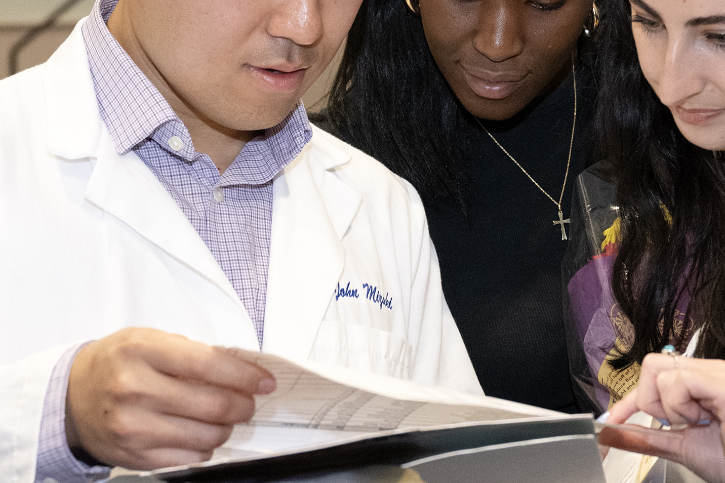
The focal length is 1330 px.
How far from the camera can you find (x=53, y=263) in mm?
1293

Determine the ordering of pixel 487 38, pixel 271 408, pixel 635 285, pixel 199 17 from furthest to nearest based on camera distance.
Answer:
pixel 487 38 → pixel 635 285 → pixel 199 17 → pixel 271 408

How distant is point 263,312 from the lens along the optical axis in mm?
1387

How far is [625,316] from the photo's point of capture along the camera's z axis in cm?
155

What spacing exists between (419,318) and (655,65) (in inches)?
16.1

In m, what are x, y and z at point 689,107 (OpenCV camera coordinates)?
(0.34, -0.14, 1.34)

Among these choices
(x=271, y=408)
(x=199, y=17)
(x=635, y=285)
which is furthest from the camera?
(x=635, y=285)

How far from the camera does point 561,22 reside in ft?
6.05

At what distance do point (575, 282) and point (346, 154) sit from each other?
0.35m

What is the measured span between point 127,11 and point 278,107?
0.68 feet

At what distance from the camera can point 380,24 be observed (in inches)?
80.8

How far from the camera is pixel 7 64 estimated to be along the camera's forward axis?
7043mm

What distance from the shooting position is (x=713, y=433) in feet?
3.52

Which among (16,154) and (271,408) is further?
(16,154)

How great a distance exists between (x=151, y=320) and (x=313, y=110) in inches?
41.0

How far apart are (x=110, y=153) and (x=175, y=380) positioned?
1.41ft

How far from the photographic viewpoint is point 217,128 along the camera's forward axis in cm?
145

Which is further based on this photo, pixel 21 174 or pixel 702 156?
pixel 702 156

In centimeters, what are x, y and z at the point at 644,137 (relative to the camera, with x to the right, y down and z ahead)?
(35, -13, 162)

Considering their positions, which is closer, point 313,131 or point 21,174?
point 21,174

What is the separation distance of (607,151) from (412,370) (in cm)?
40

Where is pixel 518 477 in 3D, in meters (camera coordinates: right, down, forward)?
(0.12, 0.19, 1.05)

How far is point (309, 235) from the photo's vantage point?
4.69 ft
